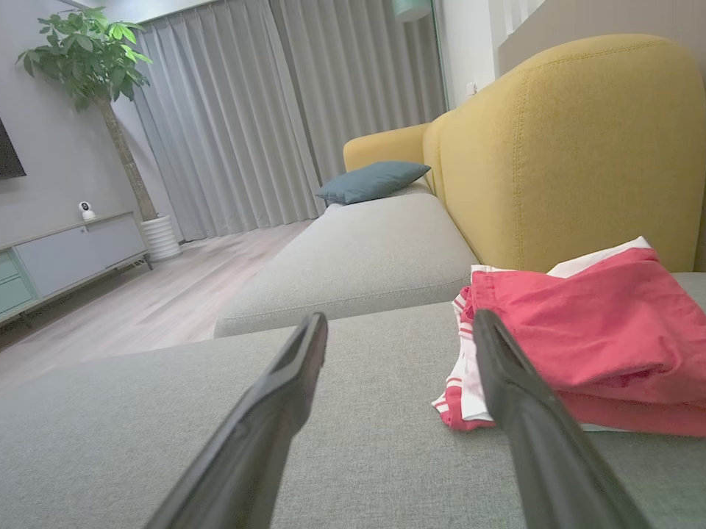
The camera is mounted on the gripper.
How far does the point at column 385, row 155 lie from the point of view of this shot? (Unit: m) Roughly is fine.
It's roughly 2.87 metres from the lens.
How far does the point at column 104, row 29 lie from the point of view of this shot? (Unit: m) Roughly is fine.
It's roughly 3.06 metres from the lens.
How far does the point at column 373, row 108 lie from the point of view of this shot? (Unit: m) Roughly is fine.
It's roughly 3.65 metres from the lens.
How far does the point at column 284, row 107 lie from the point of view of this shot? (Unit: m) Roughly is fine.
It's roughly 3.74 metres from the lens.
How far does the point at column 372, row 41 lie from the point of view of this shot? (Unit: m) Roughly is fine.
It's roughly 3.48 metres from the lens.
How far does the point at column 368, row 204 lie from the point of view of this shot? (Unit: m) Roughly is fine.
It's roughly 1.60 metres from the lens.
